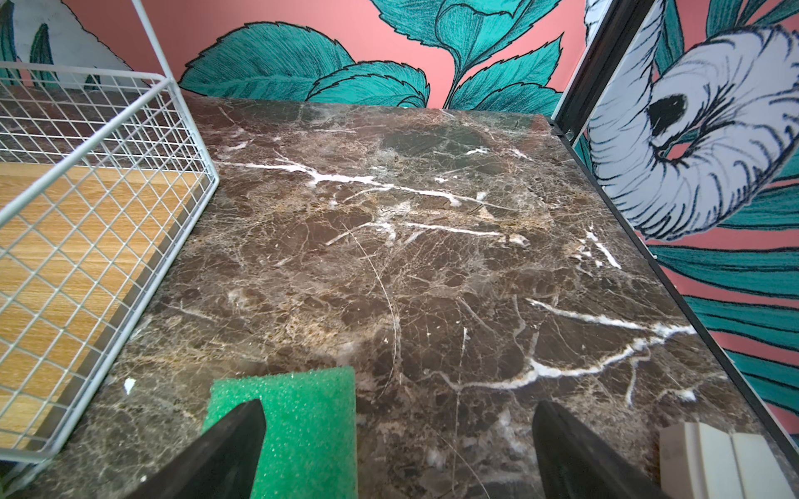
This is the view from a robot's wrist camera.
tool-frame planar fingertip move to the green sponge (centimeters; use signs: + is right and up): (-4, -4)
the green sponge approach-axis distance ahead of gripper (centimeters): 1
